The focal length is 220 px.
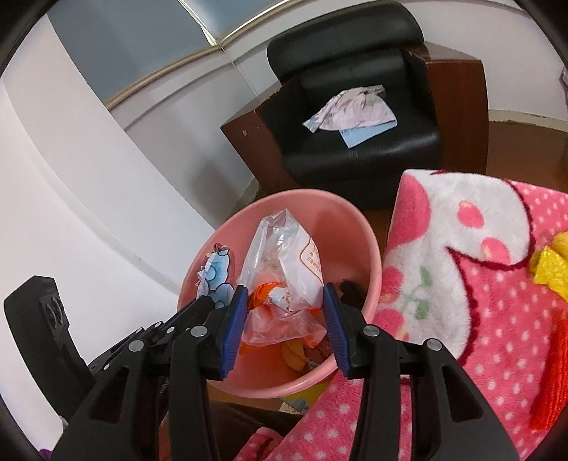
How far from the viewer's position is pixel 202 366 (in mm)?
62

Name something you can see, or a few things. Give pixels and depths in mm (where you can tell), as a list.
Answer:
- yellow wrapper (549, 270)
- pink plastic basin (355, 227): 189 mm
- pink polka-dot blanket (479, 284)

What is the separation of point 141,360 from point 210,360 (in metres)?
0.03

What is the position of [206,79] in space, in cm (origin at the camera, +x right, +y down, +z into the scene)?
(-46.7, -91.5, 100.0)

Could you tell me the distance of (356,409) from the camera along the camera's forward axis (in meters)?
0.11

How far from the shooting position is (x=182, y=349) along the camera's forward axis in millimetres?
64

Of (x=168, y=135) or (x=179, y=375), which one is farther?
(x=168, y=135)

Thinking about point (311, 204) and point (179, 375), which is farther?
point (311, 204)

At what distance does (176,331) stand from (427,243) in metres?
0.21

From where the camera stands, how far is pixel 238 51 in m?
1.03

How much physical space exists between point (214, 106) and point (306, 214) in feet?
3.91

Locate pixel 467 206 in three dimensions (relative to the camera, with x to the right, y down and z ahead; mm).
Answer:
(177, -26, 157)

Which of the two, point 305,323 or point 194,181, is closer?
point 305,323

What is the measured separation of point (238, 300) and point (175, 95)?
1.20 meters

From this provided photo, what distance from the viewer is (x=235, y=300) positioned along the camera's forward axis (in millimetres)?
102

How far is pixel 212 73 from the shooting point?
1.02 metres

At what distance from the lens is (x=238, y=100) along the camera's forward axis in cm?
122.3

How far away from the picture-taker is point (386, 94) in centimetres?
72.3
